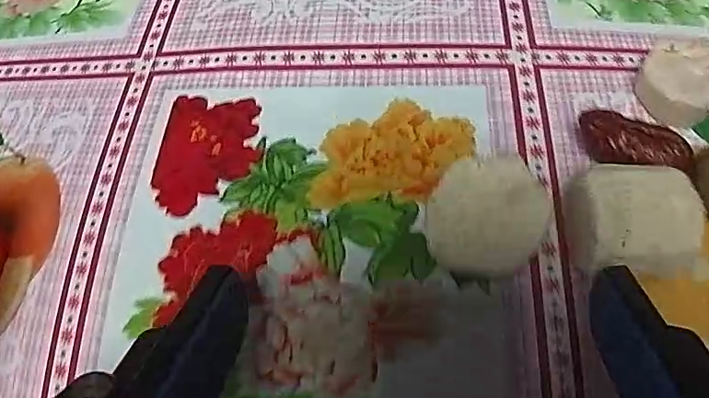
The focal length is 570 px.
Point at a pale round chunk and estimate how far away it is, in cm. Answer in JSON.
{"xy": [488, 218], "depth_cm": 11.5}
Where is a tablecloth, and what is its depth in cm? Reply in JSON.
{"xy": [334, 16], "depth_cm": 17.0}
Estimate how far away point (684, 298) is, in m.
0.118
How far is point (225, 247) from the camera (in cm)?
12.5
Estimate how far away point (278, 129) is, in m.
0.146
